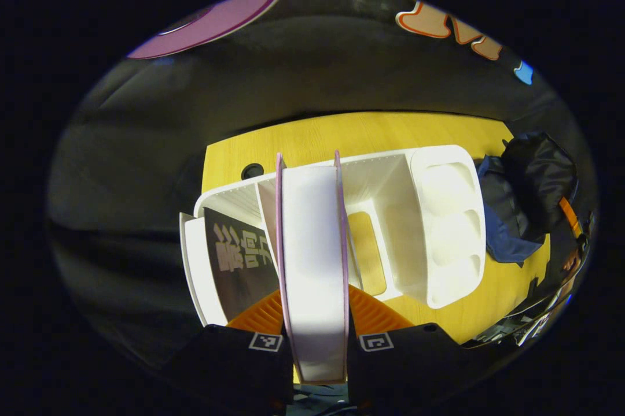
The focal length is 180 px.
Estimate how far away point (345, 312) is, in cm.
9.0
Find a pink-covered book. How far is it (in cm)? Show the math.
Position in the image: (313, 255)
Edges: (278, 273), (347, 269)
Size in the image = sqrt((347 - 278)**2 + (273 - 269)**2) = 69 px
Actual size ~ 3.8 cm
Distance from the camera = focal length * actual size / size in the image = 180 * 3.8 / 69 = 9.9 cm
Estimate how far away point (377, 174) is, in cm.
23.8
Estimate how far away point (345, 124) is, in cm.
39.6
